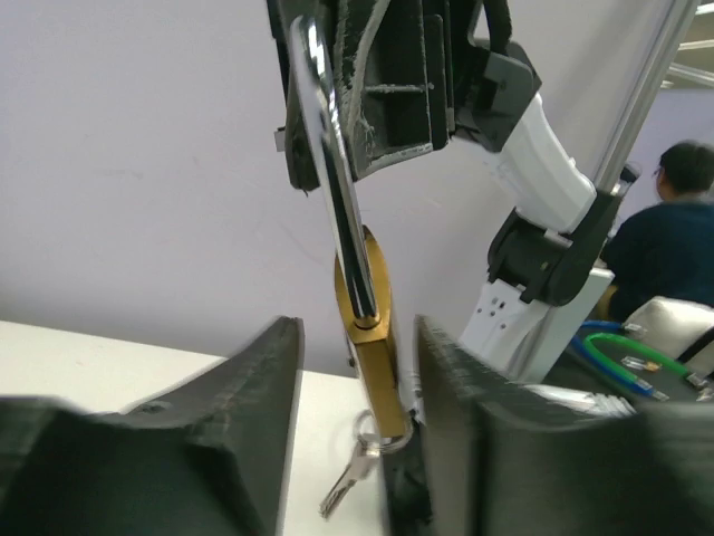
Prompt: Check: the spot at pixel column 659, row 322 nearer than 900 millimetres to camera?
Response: Nope

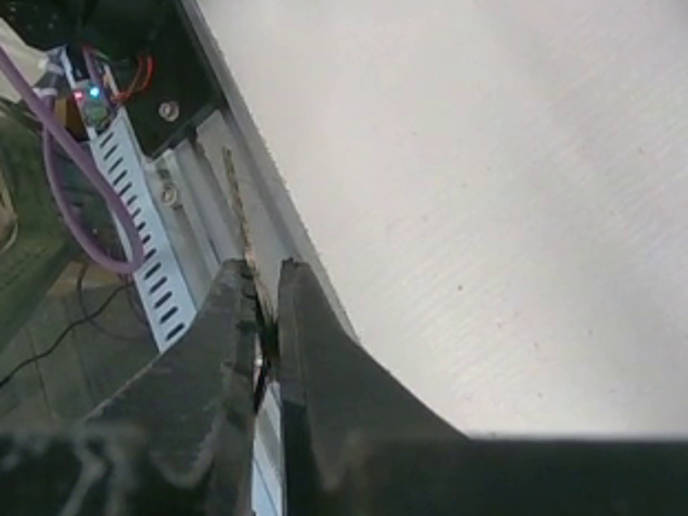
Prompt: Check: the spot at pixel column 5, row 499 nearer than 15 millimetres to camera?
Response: Nope

